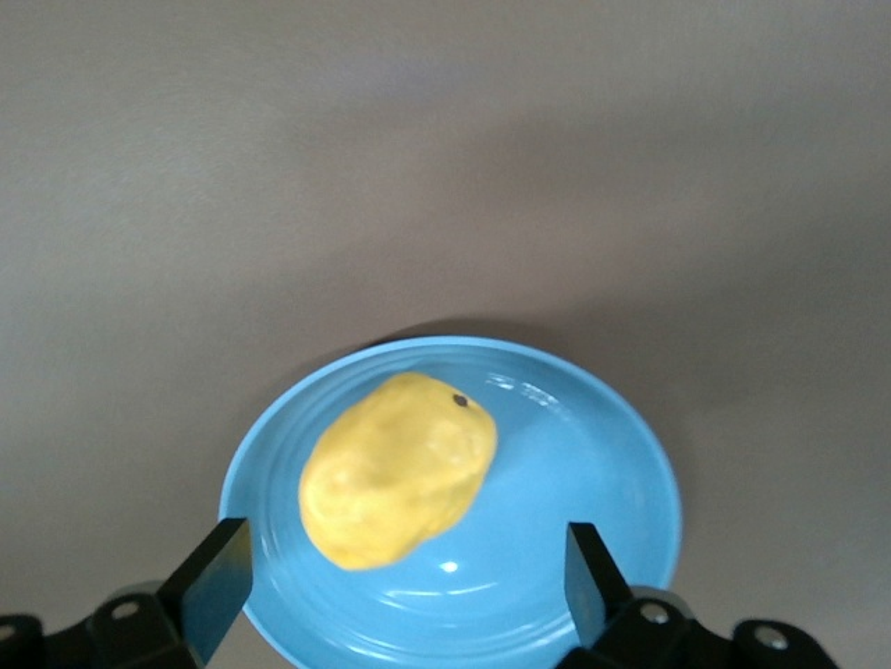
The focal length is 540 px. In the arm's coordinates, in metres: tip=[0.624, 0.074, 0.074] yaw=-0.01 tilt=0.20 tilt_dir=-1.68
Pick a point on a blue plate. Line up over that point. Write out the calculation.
Blue plate: at (475, 600)
Where the gripper would land: (418, 481)
Offset right in the picture ≈ 0.022 m
Offset up in the picture ≈ -0.095 m
Picture right, in the arm's axes = (cos(yaw), sin(yaw)) = (cos(-0.01), sin(-0.01)) = (1.000, -0.010)
Picture up, in the arm's axes = (-sin(yaw), cos(yaw)) = (0.010, 1.000)
Move = offset right × picture right + offset up × picture up = 0.022 × (1.000, -0.010) + (-0.095) × (0.010, 1.000) = (0.021, -0.095) m
Goal = tip + move = (0.624, 0.074) + (0.021, -0.095) = (0.645, -0.021) m
Length of the move = √(0.021² + (-0.095)²) = 0.097 m
Lined up to begin with (within 0.02 m)? 0.097 ≥ 0.02, so no
